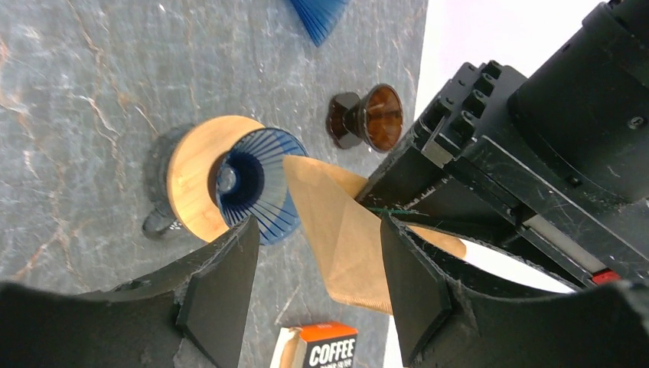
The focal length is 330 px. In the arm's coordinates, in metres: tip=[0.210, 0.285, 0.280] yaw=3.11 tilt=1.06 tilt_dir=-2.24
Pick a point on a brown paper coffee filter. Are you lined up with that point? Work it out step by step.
Brown paper coffee filter: at (341, 225)
Spot straight below the gripper: (166, 189)
Gap right in the picture: about 0.044 m
Gap up in the picture: about -0.013 m
Picture right, in the arm's axes = (cos(yaw), sin(yaw)) = (cos(3.11), sin(3.11)) = (-1.000, 0.032)
Picture up, in the arm's axes = (-sin(yaw), cos(yaw)) = (-0.032, -1.000)
Move = gap right * picture right + gap up * picture up = 0.044 * (-1.000, 0.032) + (-0.013) * (-0.032, -1.000) = (-0.044, 0.014) m
Target = tip + move = (0.210, 0.285) + (-0.044, 0.014) = (0.166, 0.299) m
Distance to move = sqrt((-0.044)^2 + 0.014^2) = 0.046 m
Lined up (within 0.02 m)? 0.046 >= 0.02, so no
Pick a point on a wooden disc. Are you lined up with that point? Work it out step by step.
Wooden disc: at (210, 139)
Spot straight below the gripper: (166, 189)
Gap right in the picture: about 0.038 m
Gap up in the picture: about 0.040 m
Picture right, in the arm's axes = (cos(yaw), sin(yaw)) = (cos(3.11), sin(3.11)) = (-1.000, 0.032)
Picture up, in the arm's axes = (-sin(yaw), cos(yaw)) = (-0.032, -1.000)
Move = gap right * picture right + gap up * picture up = 0.038 * (-1.000, 0.032) + 0.040 * (-0.032, -1.000) = (-0.039, -0.039) m
Target = tip + move = (0.210, 0.285) + (-0.039, -0.039) = (0.171, 0.246) m
Distance to move = sqrt((-0.039)^2 + (-0.039)^2) = 0.055 m
Lined up (within 0.02 m)? 0.055 >= 0.02, so no
